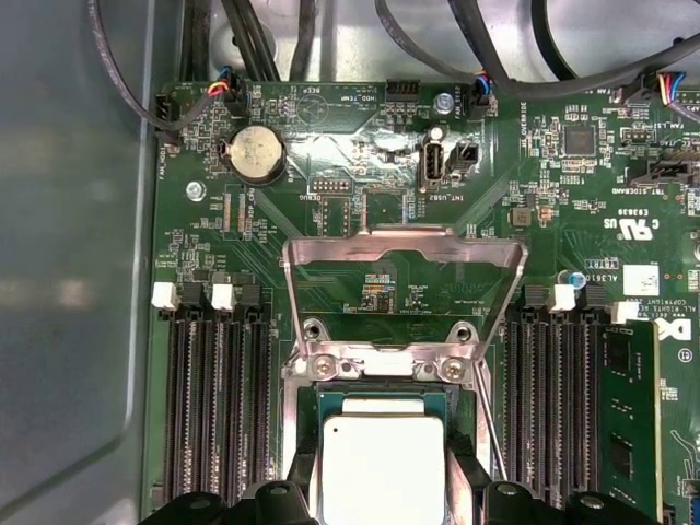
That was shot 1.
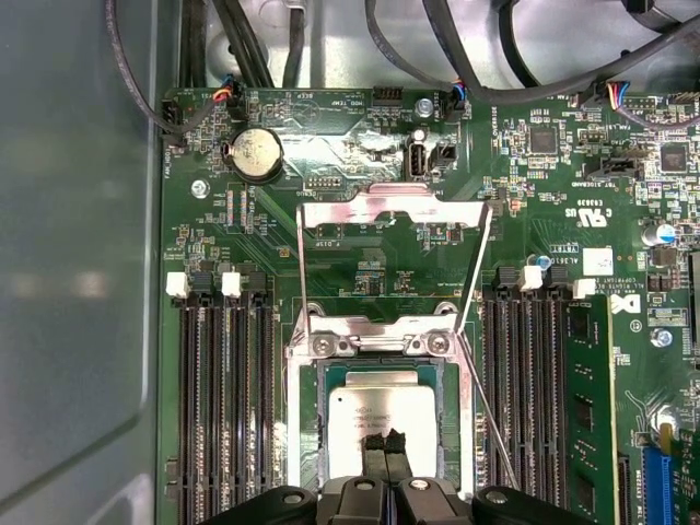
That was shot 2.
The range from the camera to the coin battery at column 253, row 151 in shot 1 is 16.1 cm.
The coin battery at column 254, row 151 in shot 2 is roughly 2.4 cm across.
